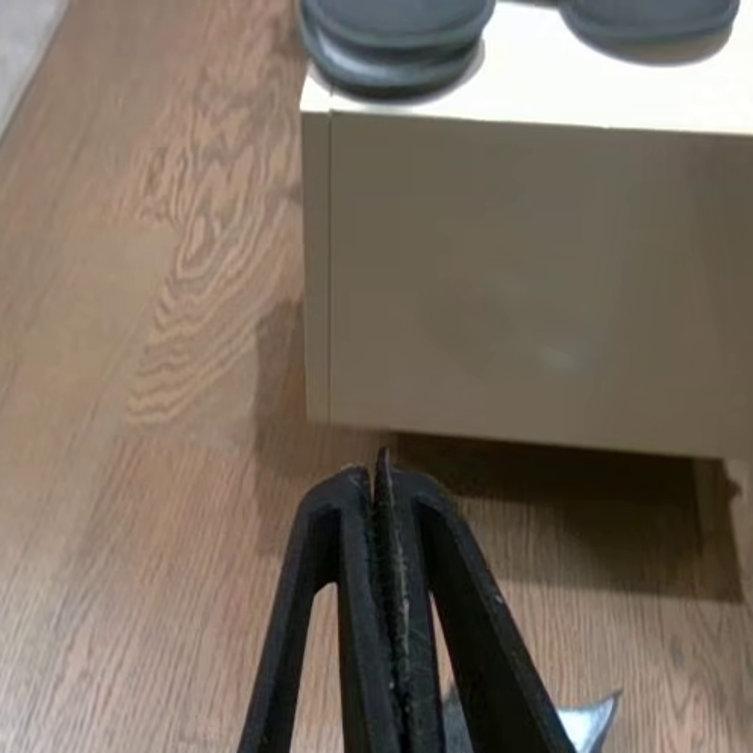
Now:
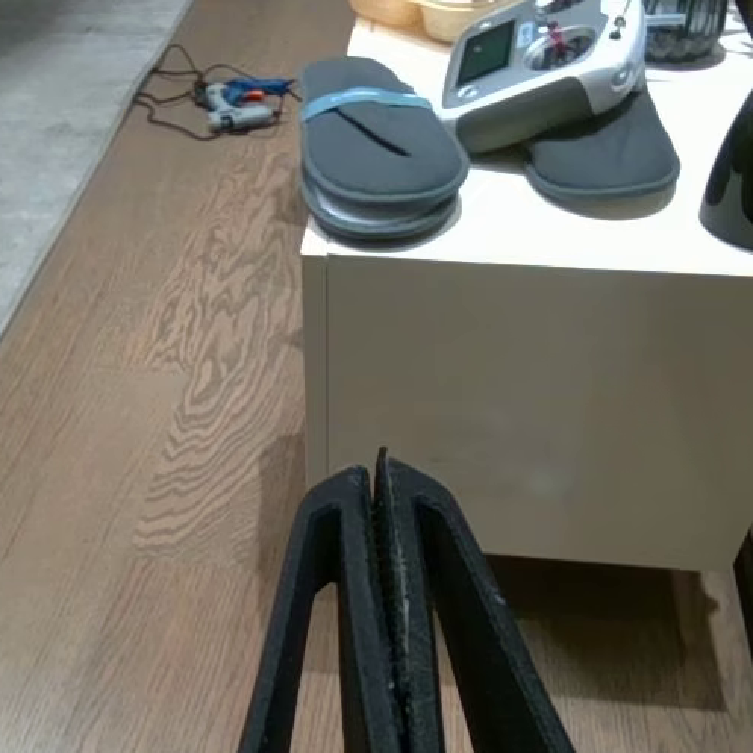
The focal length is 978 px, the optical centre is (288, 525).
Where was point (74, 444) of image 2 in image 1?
[58, 312]
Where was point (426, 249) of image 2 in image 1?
[443, 103]
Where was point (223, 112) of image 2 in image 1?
out of view
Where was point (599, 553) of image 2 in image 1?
[620, 439]
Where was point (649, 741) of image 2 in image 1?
[662, 635]
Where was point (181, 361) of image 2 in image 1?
[170, 218]
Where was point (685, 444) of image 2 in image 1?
[722, 324]
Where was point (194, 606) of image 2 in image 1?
[188, 491]
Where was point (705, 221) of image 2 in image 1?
out of view
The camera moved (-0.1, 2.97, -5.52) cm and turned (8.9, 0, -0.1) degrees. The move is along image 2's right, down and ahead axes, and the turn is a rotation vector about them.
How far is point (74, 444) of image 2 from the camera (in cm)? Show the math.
Same point in image 1: (58, 312)
Lens distortion: small
Without the rotation = (58, 312) rotated by (-8.9, 0, 0.1) degrees = (63, 467)
Parallax in y = 467 - 444 = 23 px
Pixels from centre = 467 - 525 = -58 px
Depth = (focal length × move down - pixels from centre × move ahead) / parallax = (978 × 2.97 - (-58) × (-5.52)) / 23 = (2904.66 - 320.16) / 23 = 2584.5 / 23 = 112.4 cm
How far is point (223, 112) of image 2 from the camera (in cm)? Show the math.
Same point in image 1: out of view, so can't triangulate
Depth ≈ 169.5 cm
